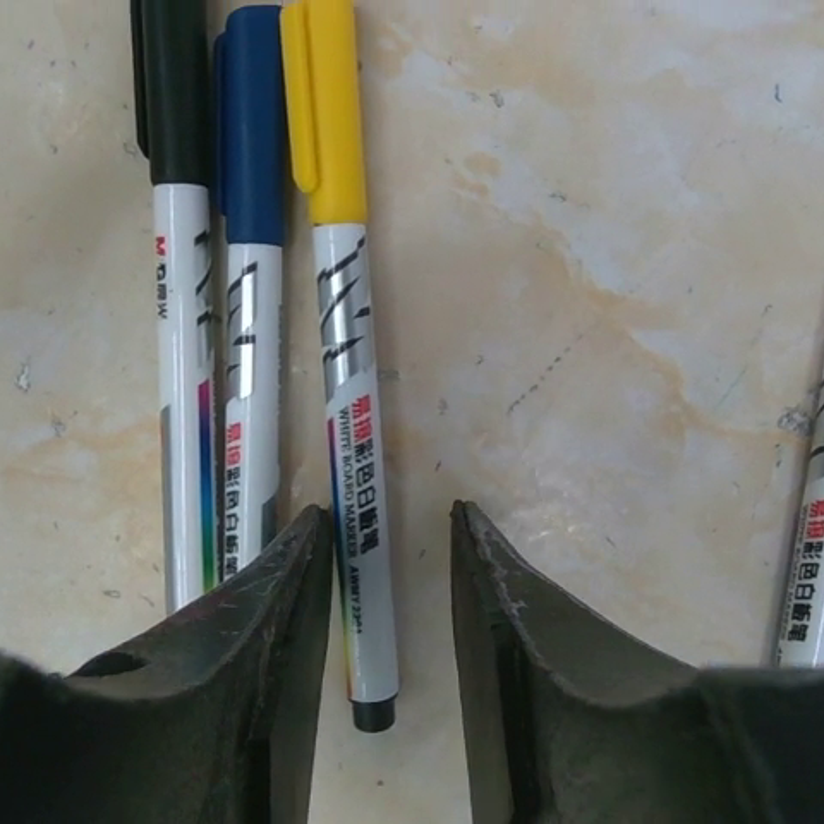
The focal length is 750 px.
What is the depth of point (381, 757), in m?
0.158
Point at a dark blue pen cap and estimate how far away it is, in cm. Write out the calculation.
Position in the image: (248, 47)
Edge pixels: (218, 126), (285, 124)
Size in pixels = √((285 − 218)² + (126 − 124)²) = 67 px
True size ≈ 1.2 cm
Depth = focal length × true size / size in pixels = 750 × 1.2 / 67 = 13.4 cm
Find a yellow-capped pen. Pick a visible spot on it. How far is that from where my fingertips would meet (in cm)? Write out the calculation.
Where the fingertips would meet: pixel (392, 519), depth ≈ 14.9 cm
Yellow-capped pen: pixel (308, 98), depth ≈ 13.1 cm
Forward = object depth − fingertip depth = 13.1 − 14.9 = -1.8 cm
Right of the fingertips ≈ -1.5 cm
Down from the fingertips ≈ -7.7 cm
Straight-line distance = √(forward² + right² + down²) = √((-1.8)² + (-1.5)² + (-7.7)²) = 8.0 cm
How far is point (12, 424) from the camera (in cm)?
14.7
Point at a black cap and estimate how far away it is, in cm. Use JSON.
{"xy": [172, 38], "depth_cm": 13.0}
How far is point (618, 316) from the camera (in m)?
0.149
